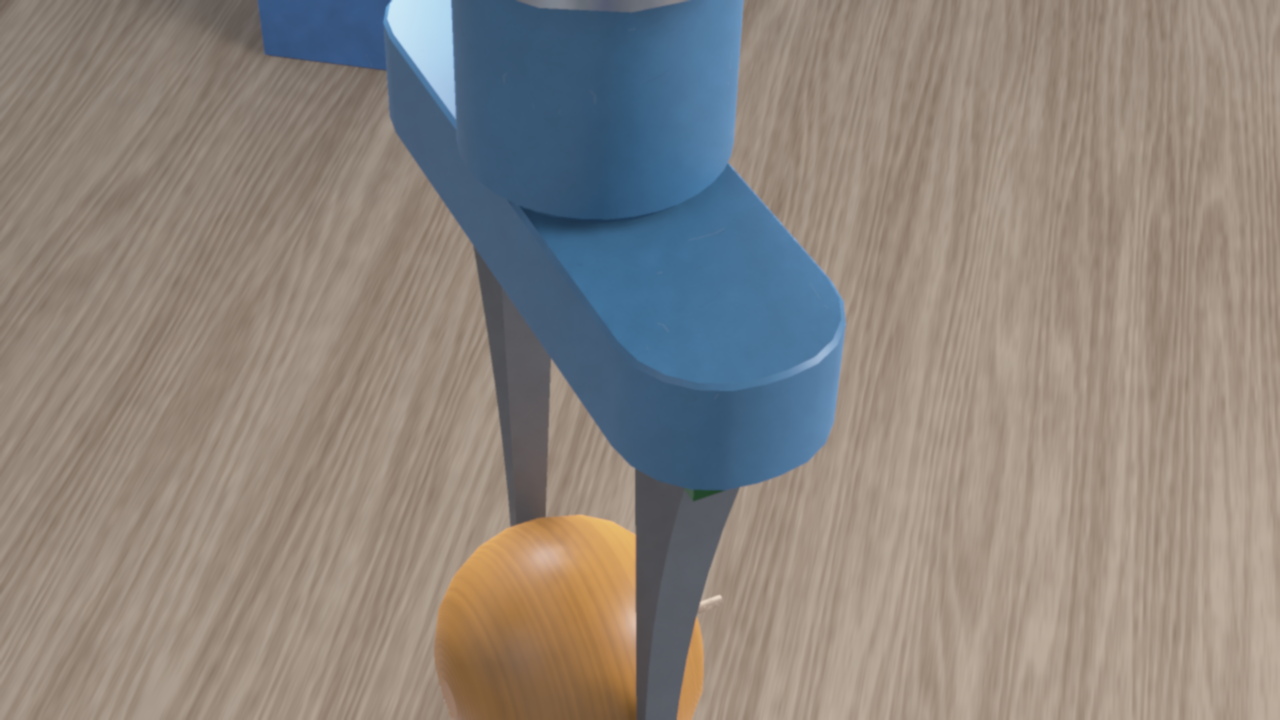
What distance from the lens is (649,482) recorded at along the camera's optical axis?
1.296 ft

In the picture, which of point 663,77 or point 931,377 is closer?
point 663,77

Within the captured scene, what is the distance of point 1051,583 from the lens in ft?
5.332

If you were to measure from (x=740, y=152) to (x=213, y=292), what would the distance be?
0.538 meters

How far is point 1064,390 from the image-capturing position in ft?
5.893

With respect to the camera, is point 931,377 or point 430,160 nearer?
point 430,160

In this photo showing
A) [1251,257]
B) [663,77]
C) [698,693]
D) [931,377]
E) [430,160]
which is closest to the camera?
[663,77]

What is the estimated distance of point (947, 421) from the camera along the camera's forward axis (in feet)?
5.790

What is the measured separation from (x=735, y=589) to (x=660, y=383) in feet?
4.228

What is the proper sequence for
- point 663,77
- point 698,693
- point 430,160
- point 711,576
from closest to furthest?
point 663,77 < point 430,160 < point 698,693 < point 711,576

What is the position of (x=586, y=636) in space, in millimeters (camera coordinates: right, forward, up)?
(-12, 452, -60)

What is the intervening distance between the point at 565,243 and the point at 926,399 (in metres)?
1.443

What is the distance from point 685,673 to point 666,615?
49mm

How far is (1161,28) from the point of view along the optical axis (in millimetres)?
2239

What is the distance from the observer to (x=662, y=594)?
0.412 m

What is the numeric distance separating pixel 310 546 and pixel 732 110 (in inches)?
51.87

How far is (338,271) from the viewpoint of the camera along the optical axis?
191.0cm

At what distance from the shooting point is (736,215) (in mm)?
374

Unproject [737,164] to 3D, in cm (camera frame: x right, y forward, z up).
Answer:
(9.6, 204.3, 19.3)

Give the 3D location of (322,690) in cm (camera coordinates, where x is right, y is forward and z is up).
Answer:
(-23.6, 153.7, -24.5)

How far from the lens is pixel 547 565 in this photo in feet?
1.511

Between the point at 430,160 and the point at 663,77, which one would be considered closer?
the point at 663,77

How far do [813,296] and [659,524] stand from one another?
0.064 m
